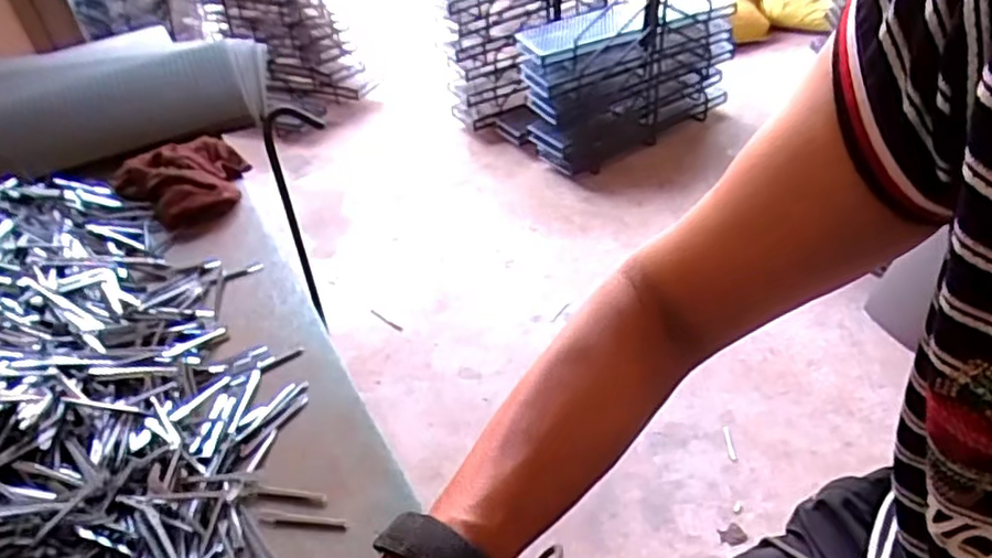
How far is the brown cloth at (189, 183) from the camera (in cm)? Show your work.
Edges: (119, 194), (238, 152)
Actual size ≈ 14.7 cm
Size in the image = sqrt((238 - 119)^2 + (194 - 152)^2) = 126 px
Focal length ≈ 700 px
Depth = focal length * actual size / size in the image = 700 * 14.7 / 126 = 81.7 cm
